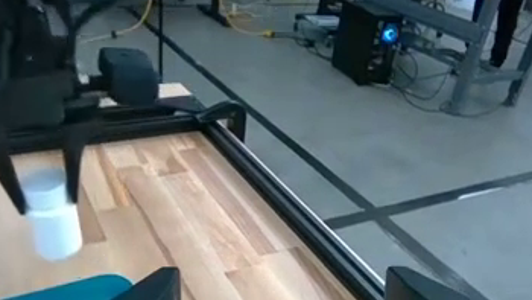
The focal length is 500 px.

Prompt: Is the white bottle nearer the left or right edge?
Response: left

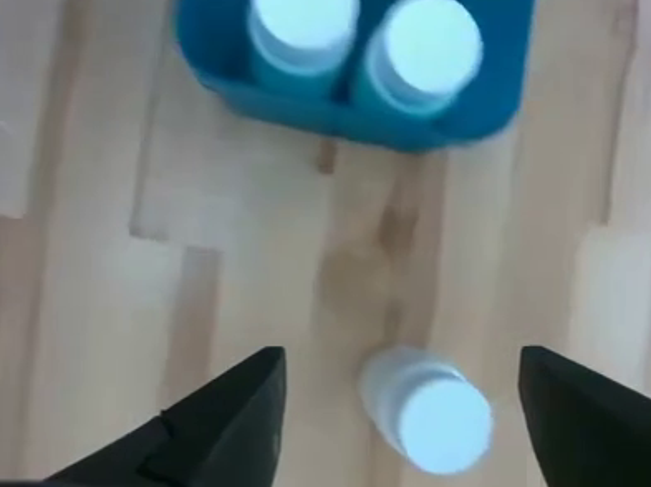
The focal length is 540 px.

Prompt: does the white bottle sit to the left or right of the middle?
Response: right

